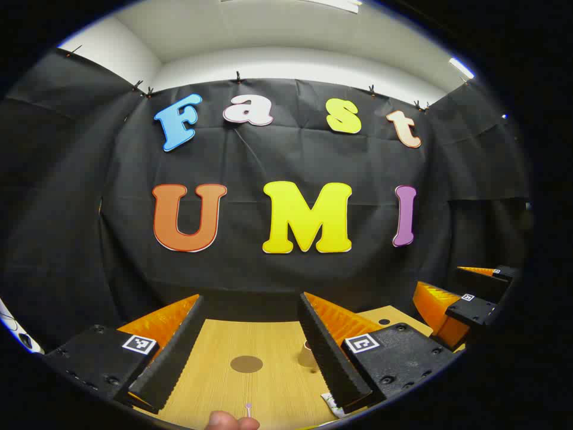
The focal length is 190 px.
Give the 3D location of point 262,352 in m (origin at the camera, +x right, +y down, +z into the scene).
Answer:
(-0.049, 0.449, 0.416)

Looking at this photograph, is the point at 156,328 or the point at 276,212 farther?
the point at 276,212

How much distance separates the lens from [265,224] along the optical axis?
663 mm

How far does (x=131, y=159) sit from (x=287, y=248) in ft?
2.487

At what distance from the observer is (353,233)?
2.331 feet

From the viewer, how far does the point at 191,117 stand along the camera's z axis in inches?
25.96

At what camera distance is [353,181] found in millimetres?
724

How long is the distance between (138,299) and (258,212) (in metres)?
0.675

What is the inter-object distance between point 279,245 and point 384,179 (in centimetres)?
54.4

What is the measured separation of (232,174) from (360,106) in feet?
2.553

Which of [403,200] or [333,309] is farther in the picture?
[403,200]

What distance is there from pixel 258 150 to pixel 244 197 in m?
0.209

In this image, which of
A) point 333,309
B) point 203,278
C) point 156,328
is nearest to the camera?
point 156,328

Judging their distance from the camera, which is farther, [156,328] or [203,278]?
[203,278]

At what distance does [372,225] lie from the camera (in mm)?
709

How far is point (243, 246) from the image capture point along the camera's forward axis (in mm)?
645

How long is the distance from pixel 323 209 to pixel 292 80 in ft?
2.468

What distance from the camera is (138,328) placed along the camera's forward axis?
0.062m

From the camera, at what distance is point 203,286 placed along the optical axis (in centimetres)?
60.5

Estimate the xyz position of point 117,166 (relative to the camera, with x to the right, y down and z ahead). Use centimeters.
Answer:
(-68.8, -23.9, 53.7)

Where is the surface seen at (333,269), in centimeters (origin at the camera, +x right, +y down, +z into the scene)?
(18.8, 23.2, 69.4)

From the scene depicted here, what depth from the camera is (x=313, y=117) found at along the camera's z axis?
731 mm

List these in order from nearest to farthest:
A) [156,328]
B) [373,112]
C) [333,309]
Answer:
[156,328] < [333,309] < [373,112]
